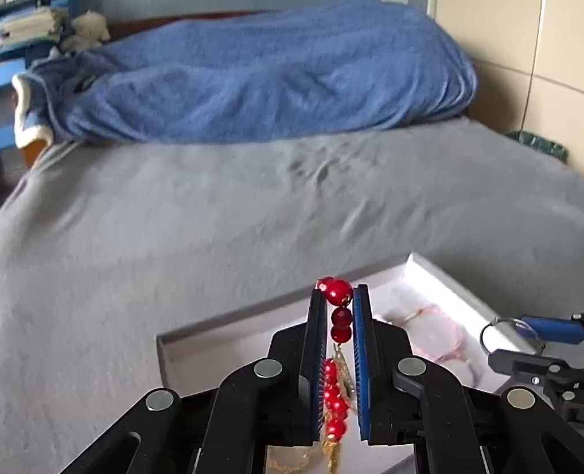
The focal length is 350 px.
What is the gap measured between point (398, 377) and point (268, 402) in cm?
3.1

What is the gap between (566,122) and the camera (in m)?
1.088

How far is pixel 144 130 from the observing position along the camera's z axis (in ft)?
2.731

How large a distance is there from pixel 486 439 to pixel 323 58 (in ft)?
3.496

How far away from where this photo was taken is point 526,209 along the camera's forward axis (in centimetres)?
54.2

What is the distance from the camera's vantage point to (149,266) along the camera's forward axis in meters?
0.433

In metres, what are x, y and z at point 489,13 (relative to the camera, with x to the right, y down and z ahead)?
(0.951, -1.118, 1.298)

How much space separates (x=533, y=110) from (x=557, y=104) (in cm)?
14.6

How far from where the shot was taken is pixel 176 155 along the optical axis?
785mm

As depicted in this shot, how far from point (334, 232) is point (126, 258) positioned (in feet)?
0.971

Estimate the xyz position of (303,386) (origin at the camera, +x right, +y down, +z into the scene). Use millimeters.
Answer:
(2, 35, 78)

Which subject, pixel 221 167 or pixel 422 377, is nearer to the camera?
pixel 422 377

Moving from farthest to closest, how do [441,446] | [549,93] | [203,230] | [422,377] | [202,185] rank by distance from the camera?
[549,93] → [202,185] → [203,230] → [422,377] → [441,446]

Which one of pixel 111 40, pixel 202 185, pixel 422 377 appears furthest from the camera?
pixel 111 40

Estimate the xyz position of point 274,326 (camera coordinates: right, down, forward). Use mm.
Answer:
(-19, 89, 345)

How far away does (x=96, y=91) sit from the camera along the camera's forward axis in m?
0.779

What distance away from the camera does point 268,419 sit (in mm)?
70

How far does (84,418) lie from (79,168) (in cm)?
60.8

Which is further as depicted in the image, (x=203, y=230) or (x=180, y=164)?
(x=180, y=164)

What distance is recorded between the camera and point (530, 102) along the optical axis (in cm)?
124.3

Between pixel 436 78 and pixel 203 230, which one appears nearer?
pixel 203 230

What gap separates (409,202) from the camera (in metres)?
0.577

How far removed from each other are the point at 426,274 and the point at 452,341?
86 millimetres
